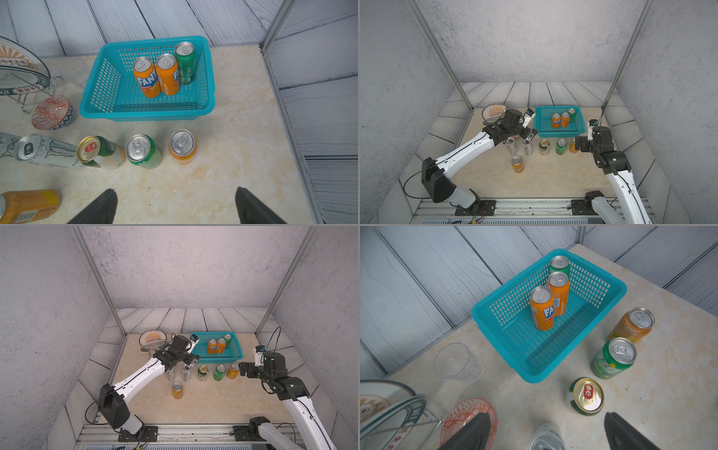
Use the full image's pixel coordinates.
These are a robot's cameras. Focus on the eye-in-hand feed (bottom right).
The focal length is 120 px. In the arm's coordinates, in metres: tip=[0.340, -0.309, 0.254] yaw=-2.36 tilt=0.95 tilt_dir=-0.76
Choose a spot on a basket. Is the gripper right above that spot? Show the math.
Basket: at (530, 378)
Where the gripper would land: (547, 414)
Offset right in the picture ~ -0.031 m
Offset up in the picture ~ 0.058 m
Picture right, in the arm's axes = (cos(yaw), sin(yaw)) = (cos(-2.36), sin(-2.36)) = (-0.710, -0.704)
Picture up, in the arm's axes = (-sin(yaw), cos(yaw)) = (0.704, -0.710)
Move = offset right * picture right + offset up * picture up = -0.031 * (-0.710, -0.704) + 0.058 * (0.704, -0.710) = (0.063, -0.019) m
Goal = tip + move = (0.340, -0.309) + (0.063, -0.019) = (0.403, -0.328) m
Length of the move = sqrt(0.063**2 + (-0.019)**2) = 0.066 m
Lined up (within 0.02 m)? 0.066 >= 0.02, so no
